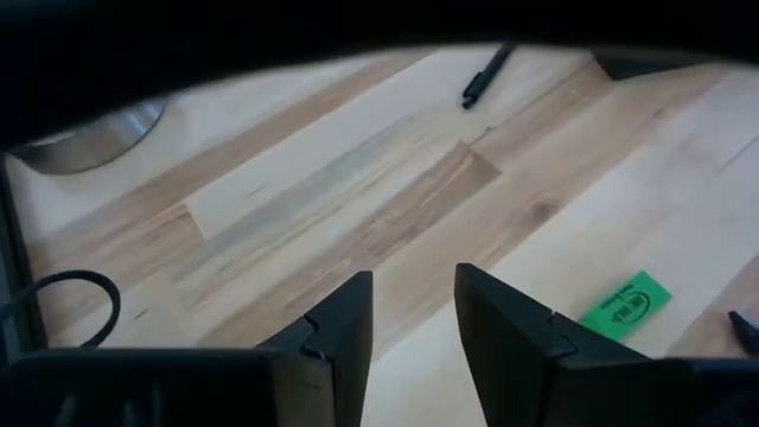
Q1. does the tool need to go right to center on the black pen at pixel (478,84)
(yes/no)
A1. yes

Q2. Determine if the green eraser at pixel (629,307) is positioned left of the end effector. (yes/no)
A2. no

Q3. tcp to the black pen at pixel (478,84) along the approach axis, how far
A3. 22.4 centimetres

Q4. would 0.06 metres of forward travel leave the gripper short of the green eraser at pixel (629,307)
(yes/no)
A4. yes

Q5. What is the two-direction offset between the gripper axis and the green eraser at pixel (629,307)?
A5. 11.8 centimetres to the right; 5.7 centimetres down

